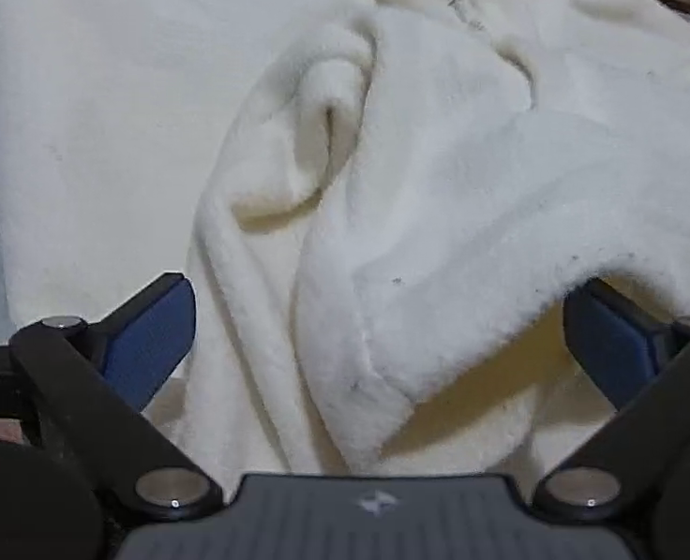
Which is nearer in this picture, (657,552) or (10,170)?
(657,552)

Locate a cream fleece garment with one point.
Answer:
[459, 143]

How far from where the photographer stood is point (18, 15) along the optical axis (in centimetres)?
23.7

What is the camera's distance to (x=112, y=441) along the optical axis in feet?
0.250

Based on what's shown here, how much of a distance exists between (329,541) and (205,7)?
0.302m

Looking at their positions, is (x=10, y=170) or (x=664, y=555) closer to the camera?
(x=664, y=555)

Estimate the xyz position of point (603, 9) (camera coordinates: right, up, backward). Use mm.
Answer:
(175, 176, -423)

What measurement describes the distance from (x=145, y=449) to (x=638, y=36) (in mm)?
454

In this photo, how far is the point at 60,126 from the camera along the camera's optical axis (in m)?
0.228

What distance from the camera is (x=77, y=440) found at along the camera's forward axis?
3.01 inches

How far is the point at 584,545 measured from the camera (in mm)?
59

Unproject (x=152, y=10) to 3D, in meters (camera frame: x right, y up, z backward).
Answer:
(-0.088, 0.117, -0.288)

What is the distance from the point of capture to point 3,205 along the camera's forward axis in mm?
214

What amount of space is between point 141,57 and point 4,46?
57mm

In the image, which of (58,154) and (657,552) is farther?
(58,154)

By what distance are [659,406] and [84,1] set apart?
0.267 metres

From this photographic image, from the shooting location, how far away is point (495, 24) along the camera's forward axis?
1.272 ft

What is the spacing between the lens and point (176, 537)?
61 millimetres
